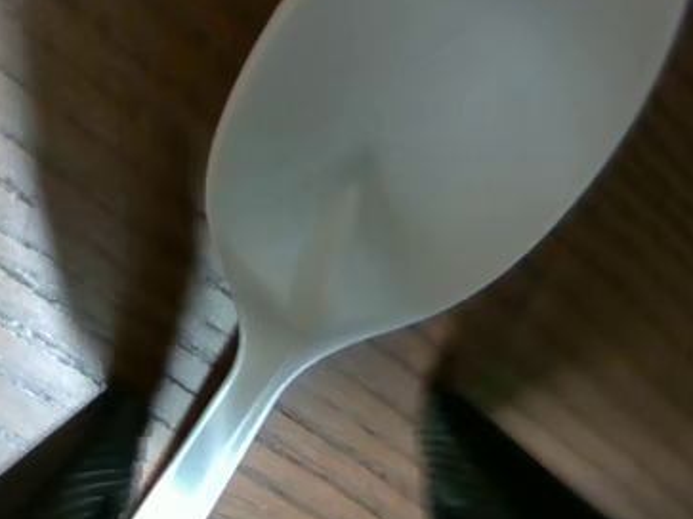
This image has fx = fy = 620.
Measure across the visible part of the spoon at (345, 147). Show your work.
Actual span: about 3.9 cm
Opposite edges: (242, 70), (506, 268)
Apparent span = sqrt((506 - 242)^2 + (268 - 70)^2) = 330 px
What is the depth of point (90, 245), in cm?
8.2
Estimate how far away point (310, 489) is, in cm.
10.6
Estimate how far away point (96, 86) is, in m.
0.07
